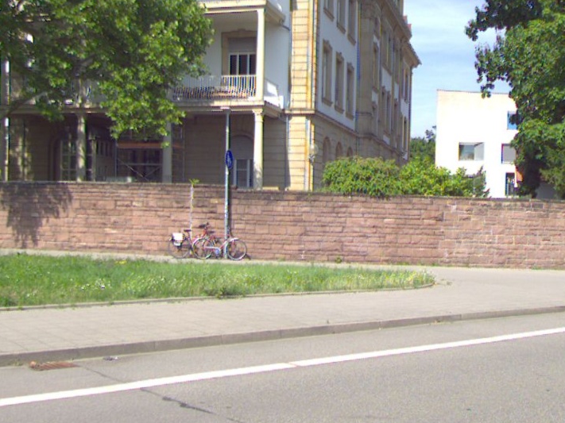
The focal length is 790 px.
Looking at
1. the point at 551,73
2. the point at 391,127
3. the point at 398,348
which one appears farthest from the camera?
the point at 391,127

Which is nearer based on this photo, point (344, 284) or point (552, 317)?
point (552, 317)

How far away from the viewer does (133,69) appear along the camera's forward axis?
87.1 ft

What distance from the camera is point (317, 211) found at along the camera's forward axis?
992 inches

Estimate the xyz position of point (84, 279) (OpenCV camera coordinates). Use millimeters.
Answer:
(-3706, 1240, 14840)

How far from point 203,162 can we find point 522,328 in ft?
91.9

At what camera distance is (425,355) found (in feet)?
30.6

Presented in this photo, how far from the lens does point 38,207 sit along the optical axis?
26690 mm

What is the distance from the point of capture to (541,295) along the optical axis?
16.7 m

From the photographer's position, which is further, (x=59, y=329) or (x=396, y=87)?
(x=396, y=87)

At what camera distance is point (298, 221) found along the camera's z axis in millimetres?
25199

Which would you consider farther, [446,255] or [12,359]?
[446,255]

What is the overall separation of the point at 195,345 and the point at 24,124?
3448 centimetres

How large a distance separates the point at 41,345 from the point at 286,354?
281 cm

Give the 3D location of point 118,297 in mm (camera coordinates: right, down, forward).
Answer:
(-2633, 1335, 12686)

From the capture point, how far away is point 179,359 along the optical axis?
8959 millimetres

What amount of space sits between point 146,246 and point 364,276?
10.3 meters

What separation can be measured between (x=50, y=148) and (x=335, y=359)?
1387 inches

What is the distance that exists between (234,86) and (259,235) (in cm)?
1276

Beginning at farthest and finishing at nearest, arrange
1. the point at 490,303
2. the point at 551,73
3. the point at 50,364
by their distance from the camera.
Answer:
1. the point at 551,73
2. the point at 490,303
3. the point at 50,364

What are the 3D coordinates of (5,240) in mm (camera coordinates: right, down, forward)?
(-9456, 977, 27029)

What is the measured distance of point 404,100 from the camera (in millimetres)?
69421

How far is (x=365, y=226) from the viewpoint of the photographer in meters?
25.3
